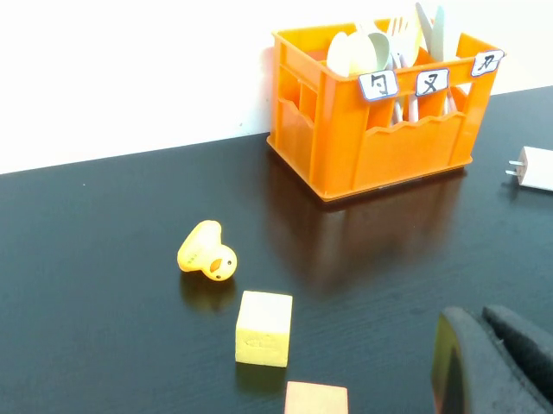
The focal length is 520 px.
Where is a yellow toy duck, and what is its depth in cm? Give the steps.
Pixel: (202, 252)
Endpoints: (184, 241), (236, 257)
Apparent span = sqrt((236 - 184)**2 + (257 - 241)**2) = 54 px
Real span ~ 4.6 cm
Distance = focal length * real span / apparent span = 520 * 4.6 / 54 = 44.3 cm
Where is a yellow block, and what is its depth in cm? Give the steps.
Pixel: (265, 312)
Endpoints: (260, 364), (266, 293)
Apparent span = sqrt((266 - 260)**2 + (364 - 293)**2) = 71 px
Real span ~ 5.1 cm
Distance = focal length * real span / apparent span = 520 * 5.1 / 71 = 37.4 cm
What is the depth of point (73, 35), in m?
0.527
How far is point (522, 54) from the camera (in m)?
0.804
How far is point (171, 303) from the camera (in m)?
0.427
